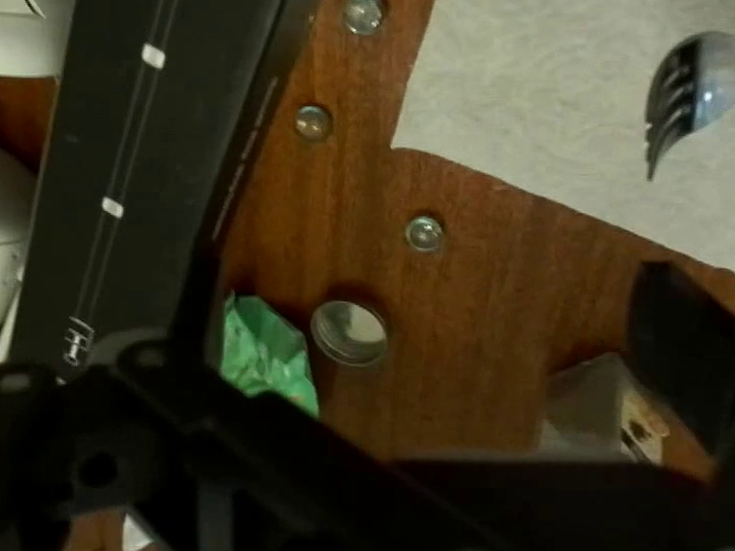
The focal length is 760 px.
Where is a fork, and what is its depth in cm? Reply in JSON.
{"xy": [711, 80], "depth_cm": 18.0}
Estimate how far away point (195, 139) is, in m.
0.316
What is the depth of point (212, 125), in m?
0.309
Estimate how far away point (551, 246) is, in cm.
35.2
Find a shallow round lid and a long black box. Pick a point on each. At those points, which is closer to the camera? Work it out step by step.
Shallow round lid: pixel (349, 334), depth: about 41.4 cm
Long black box: pixel (152, 65), depth: about 30.6 cm
Compare the depths: 30.6 < 41.4
Closer: long black box
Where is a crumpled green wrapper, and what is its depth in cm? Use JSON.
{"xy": [267, 348], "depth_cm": 41.7}
